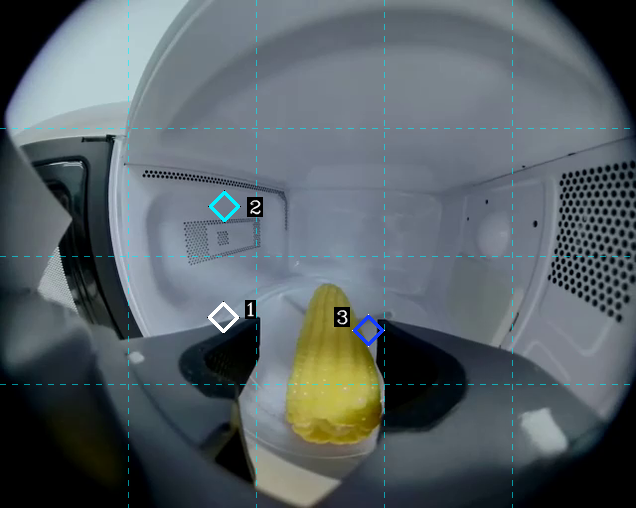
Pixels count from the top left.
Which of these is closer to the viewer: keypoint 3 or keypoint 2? Keypoint 3.
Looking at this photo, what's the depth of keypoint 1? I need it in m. Around 0.167 m.
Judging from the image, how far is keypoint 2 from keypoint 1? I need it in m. Around 0.152 m.
